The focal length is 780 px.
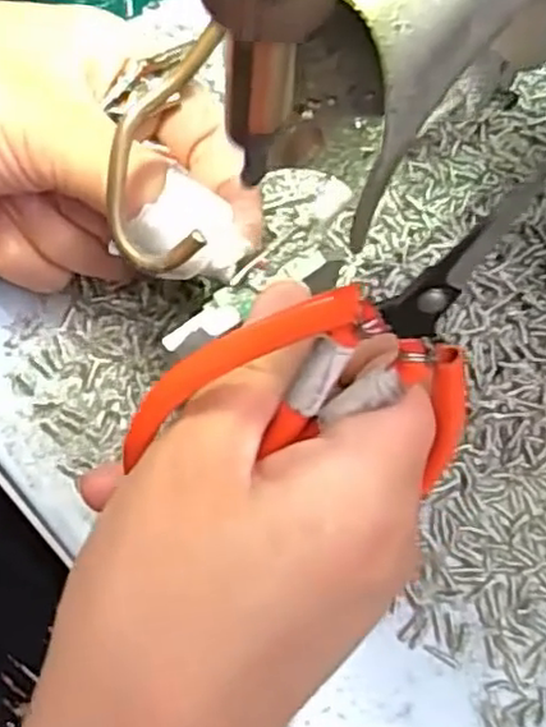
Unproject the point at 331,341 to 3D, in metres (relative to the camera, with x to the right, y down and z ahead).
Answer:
(0.012, -0.004, 0.153)

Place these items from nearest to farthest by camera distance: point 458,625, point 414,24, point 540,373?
point 414,24 < point 458,625 < point 540,373

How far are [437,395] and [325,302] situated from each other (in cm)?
3.8

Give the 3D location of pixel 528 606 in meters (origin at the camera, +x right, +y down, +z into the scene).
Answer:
(0.069, 0.066, 0.208)

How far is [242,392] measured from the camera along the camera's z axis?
0.16 metres

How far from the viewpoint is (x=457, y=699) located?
19.9 centimetres

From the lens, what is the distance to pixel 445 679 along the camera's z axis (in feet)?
0.66

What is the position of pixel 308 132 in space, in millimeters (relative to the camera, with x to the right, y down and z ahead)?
(8, -50, 169)

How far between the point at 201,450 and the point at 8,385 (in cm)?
9.0

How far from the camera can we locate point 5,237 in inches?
7.95

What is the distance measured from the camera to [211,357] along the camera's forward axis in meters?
0.15

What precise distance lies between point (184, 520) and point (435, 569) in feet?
0.30

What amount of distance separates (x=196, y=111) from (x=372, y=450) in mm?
106

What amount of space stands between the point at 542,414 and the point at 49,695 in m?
0.15

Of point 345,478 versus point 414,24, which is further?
point 345,478

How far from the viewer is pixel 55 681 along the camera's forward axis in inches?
5.77

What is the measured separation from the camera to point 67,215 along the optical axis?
195 millimetres

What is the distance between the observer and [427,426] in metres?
0.16

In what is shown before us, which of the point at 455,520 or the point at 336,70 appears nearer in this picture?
the point at 336,70

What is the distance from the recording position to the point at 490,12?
13.1 cm

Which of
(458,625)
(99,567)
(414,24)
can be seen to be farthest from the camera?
(458,625)

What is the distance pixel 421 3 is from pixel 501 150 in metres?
0.14
